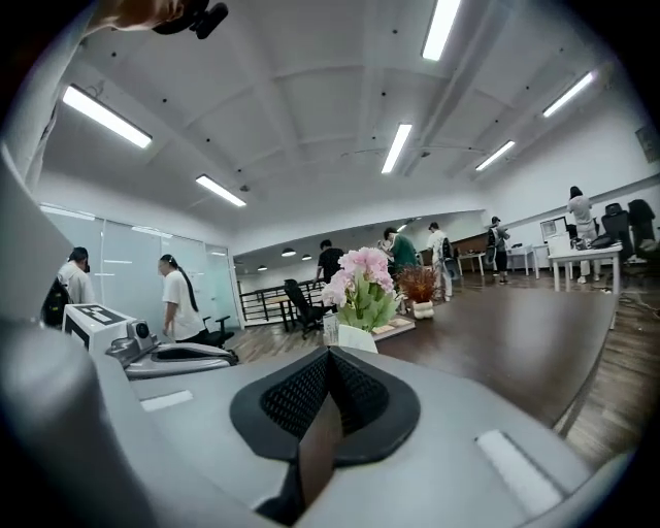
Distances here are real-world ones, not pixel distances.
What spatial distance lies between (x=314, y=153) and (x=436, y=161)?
3.172m

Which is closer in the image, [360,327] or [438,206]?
[360,327]

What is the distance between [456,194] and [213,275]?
277.35 inches

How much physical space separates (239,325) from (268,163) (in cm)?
407.0

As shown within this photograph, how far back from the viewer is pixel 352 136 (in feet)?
8.451

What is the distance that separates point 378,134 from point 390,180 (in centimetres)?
143.3

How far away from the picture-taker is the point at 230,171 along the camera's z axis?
2.738 metres

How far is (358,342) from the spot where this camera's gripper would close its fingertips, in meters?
0.140

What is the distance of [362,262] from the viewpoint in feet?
0.832

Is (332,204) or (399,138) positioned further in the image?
(332,204)

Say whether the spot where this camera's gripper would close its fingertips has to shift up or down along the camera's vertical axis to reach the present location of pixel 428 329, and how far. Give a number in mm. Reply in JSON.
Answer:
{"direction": "down", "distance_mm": 197}

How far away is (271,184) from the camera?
3.562 meters

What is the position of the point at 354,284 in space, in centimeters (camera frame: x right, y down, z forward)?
(3.9, 2.6, 24.4)

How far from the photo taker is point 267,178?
3.328m

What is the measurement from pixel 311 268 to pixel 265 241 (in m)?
1.682

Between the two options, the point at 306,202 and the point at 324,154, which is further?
the point at 306,202

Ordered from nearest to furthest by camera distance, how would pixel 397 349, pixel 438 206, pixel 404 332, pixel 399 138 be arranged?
pixel 397 349, pixel 404 332, pixel 399 138, pixel 438 206

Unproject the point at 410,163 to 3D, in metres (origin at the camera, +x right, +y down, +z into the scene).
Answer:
(2.058, -2.651, 3.257)

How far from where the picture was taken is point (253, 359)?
6.416ft

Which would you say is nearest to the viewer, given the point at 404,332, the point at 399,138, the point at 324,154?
the point at 404,332

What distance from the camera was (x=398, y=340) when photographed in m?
0.524

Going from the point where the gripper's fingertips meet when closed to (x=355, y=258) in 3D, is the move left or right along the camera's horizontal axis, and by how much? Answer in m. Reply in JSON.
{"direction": "right", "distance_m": 0.049}

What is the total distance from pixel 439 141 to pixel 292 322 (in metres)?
5.337

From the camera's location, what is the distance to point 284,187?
12.548ft

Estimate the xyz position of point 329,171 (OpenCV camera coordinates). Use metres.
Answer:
(-0.008, -2.400, 3.523)

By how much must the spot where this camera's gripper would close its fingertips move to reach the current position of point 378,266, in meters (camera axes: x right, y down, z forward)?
(0.089, -0.055, 0.145)

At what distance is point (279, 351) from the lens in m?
2.182
